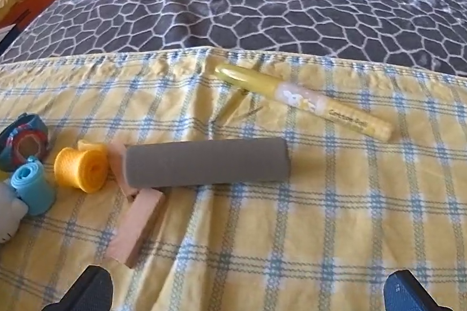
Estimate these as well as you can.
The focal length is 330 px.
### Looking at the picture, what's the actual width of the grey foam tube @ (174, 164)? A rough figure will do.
I'd say 3 centimetres.

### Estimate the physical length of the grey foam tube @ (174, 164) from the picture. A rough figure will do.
Maybe 10 centimetres.

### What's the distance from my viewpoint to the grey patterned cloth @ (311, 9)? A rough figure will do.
It's roughly 34 centimetres from the lens.

